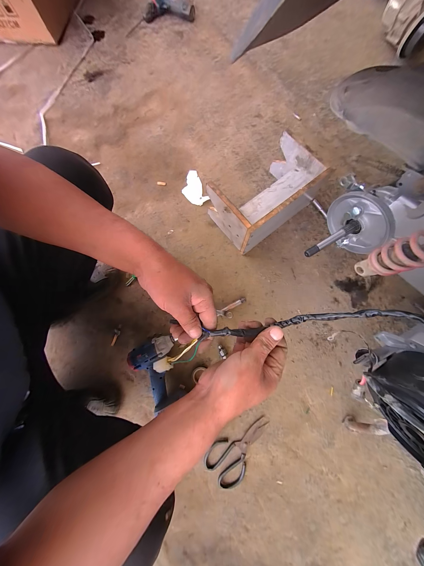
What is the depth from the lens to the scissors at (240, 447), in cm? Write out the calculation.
Opposite edges: (260, 416), (227, 489)
Actual span across the line of sight ≈ 22.4 cm
Apparent span = √((260 - 227)² + (489 - 416)²) = 80 px
Focal length ≈ 190 px
Depth = focal length × actual span / apparent span = 190 × 22.4 / 80 = 53.2 cm
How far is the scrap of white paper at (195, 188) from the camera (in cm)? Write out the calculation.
Opposite edges: (188, 172), (203, 204)
Actual span across the line of sight ≈ 12.7 cm
Apparent span = √((203 - 188)² + (204 - 172)²) = 35 px
Depth = focal length × actual span / apparent span = 190 × 12.7 / 35 = 68.9 cm
